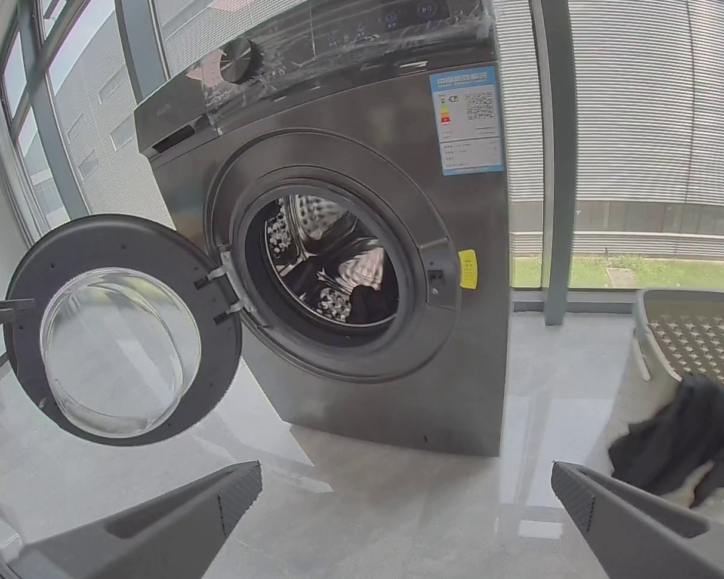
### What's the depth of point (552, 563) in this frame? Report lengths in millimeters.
369 millimeters

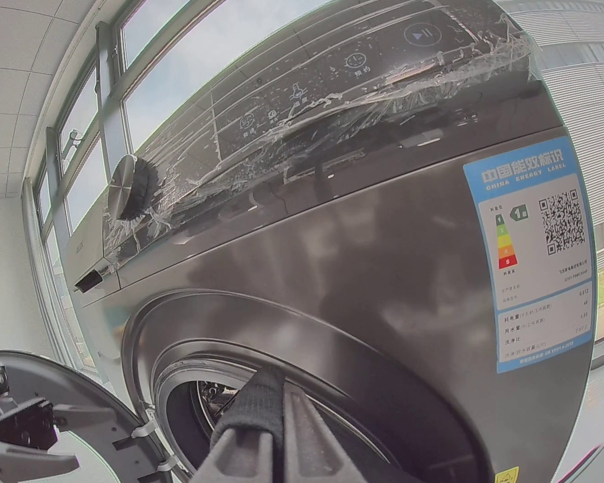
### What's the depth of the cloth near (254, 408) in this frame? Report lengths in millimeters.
66 millimeters

